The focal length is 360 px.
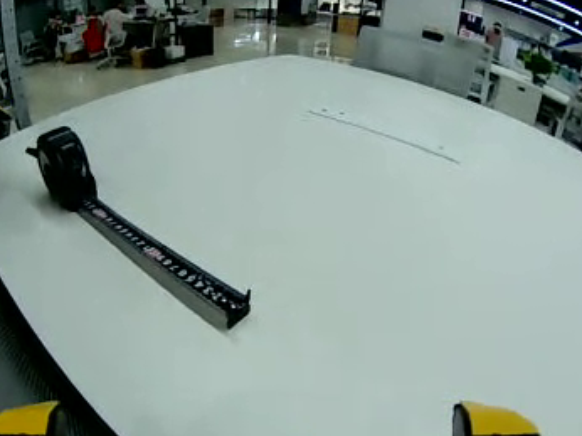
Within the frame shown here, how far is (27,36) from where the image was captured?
173.09 inches

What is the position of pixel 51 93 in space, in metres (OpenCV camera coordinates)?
(-2.699, -1.500, 3.235)

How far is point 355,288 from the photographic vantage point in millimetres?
293

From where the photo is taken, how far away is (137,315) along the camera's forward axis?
0.25 metres

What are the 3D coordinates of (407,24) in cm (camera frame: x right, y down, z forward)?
(174.6, -282.9, 445.4)

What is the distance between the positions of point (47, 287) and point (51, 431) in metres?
0.24

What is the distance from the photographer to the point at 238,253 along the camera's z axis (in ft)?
1.04

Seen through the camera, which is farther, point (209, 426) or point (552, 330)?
point (552, 330)

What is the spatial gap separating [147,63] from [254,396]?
4863 millimetres

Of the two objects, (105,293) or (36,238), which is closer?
(105,293)

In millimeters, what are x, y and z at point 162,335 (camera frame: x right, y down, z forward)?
(-92, 84, 234)

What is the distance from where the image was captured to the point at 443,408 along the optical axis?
0.20 meters

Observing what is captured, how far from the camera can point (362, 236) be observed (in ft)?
1.16

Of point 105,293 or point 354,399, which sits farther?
point 105,293

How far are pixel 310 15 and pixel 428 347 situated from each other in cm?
636.4

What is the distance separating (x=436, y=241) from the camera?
36.0 cm

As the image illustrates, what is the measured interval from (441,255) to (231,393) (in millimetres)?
247

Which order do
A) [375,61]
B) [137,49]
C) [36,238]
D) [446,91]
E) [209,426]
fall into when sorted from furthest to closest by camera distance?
1. [137,49]
2. [375,61]
3. [446,91]
4. [36,238]
5. [209,426]

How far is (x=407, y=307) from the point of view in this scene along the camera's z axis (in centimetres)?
27.9

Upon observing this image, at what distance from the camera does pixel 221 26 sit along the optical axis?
5416 mm

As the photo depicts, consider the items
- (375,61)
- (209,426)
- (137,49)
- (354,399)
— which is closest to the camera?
(209,426)

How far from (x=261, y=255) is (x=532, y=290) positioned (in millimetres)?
286

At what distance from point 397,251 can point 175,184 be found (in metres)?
0.26
